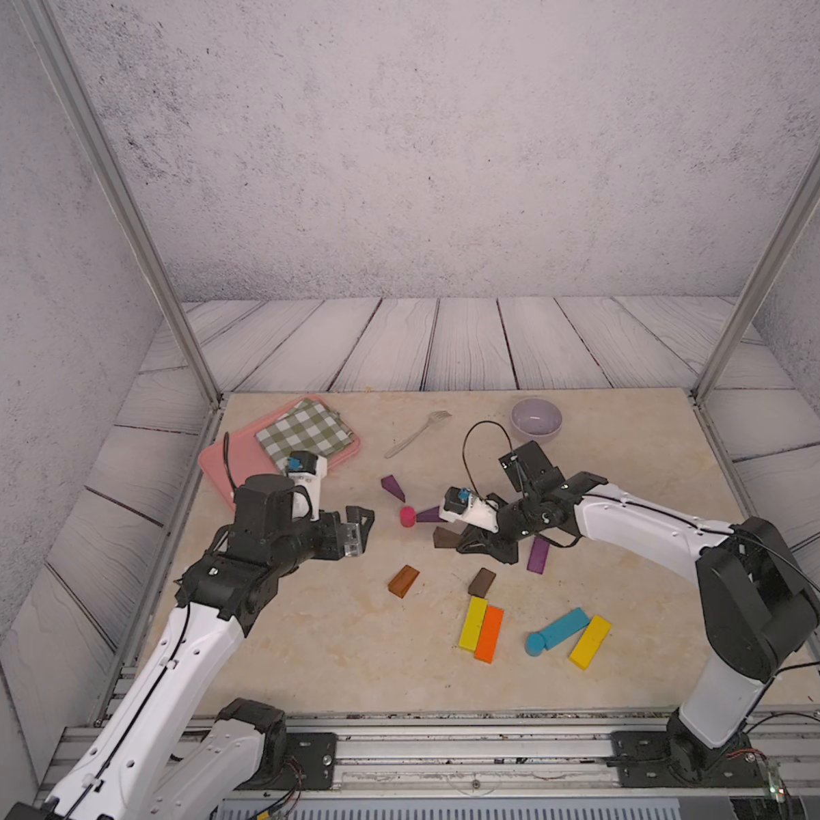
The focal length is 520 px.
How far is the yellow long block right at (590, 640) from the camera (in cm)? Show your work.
Opposite edges: (577, 666), (602, 615)
True size ~ 9.3 cm
Size in the image = sqrt((602 - 577)**2 + (666 - 615)**2) = 57 px
Depth = focal length * true size / size in the image = 520 * 9.3 / 57 = 84.8 cm
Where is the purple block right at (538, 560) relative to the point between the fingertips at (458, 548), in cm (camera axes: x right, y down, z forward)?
15.2, 4.2, 8.7
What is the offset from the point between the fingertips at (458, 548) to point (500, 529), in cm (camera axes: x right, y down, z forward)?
6.0, -4.6, -8.0
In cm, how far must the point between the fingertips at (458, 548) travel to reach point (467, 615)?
12.1
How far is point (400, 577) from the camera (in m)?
0.924
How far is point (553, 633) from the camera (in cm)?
86.8
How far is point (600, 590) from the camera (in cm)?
92.1
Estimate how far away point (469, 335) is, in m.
1.154
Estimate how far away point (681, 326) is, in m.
1.138
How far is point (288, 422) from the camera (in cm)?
116.2
